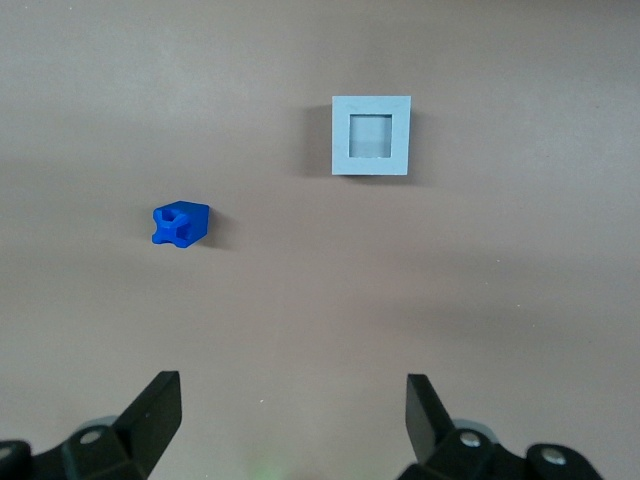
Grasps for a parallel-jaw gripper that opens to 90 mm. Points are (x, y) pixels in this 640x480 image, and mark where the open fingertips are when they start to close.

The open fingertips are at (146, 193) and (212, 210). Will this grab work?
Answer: No

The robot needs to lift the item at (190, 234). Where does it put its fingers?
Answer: [[172, 251], [184, 199]]

